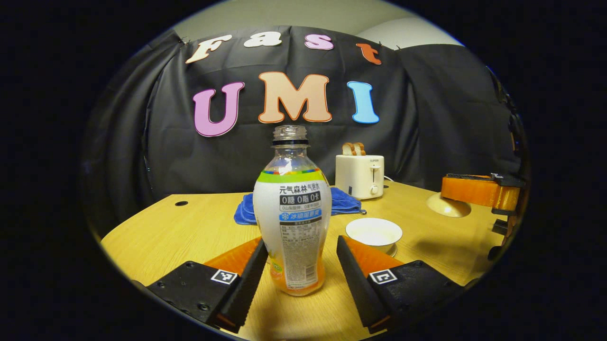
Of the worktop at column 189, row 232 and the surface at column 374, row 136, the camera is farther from the surface at column 374, row 136.
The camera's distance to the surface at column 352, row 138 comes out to 782 mm.
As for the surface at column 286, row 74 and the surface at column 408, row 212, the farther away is the surface at column 286, row 74.
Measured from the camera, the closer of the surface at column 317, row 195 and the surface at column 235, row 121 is the surface at column 317, row 195.
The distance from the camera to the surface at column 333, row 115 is 733 mm.
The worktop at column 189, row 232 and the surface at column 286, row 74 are 834 mm apart.
